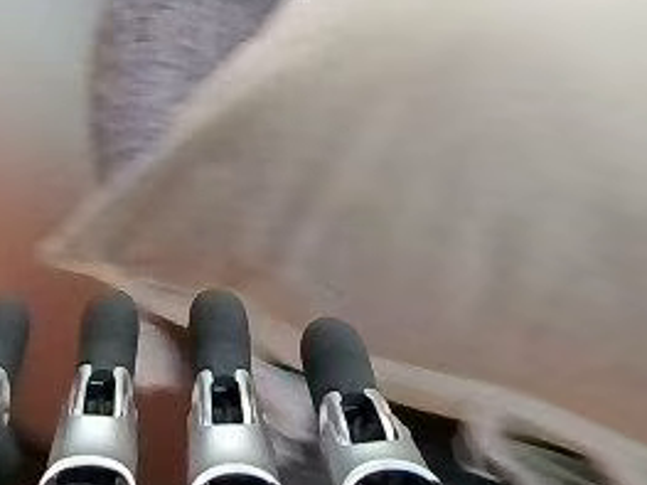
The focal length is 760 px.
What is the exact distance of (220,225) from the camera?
12.97 inches

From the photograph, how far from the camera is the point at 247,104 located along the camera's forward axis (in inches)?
12.28

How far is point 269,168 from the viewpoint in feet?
1.035

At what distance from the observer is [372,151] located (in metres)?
0.305

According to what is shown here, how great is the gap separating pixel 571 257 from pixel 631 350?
3.4 cm

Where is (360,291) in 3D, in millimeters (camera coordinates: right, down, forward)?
(13, 18, 317)

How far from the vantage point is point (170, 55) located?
560mm

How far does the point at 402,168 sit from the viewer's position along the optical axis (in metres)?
0.302

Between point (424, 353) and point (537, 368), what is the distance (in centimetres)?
3.8

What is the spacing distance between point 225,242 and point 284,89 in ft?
0.232

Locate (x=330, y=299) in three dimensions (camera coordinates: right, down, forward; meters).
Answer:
(0.002, 0.022, 0.322)

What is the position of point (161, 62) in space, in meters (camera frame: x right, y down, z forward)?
(-0.119, -0.135, 0.554)

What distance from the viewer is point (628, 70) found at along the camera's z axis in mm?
290

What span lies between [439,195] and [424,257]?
2.4cm

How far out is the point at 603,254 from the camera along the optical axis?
28.6 cm

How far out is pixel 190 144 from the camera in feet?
1.050
